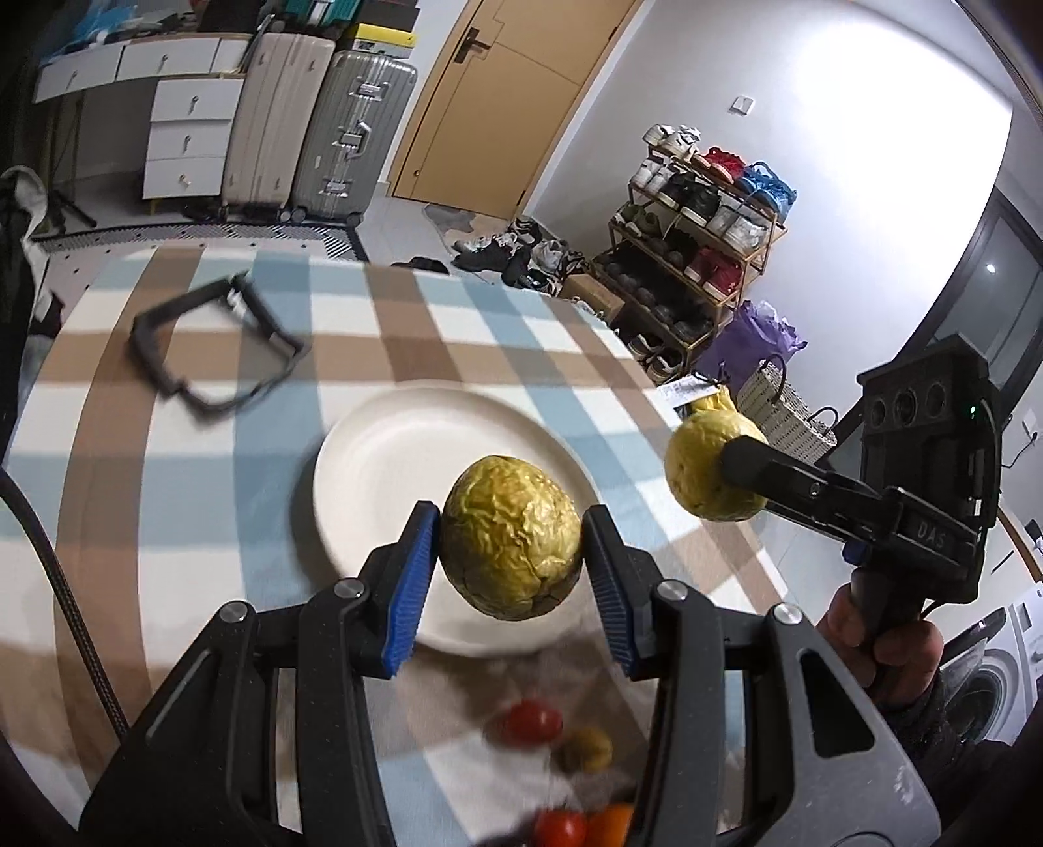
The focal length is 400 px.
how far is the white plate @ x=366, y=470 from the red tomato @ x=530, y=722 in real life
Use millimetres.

181 mm

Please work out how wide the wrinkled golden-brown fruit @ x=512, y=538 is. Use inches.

1.5 in

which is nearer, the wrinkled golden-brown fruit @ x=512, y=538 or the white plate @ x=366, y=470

the wrinkled golden-brown fruit

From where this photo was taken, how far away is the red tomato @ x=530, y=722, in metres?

0.157 m

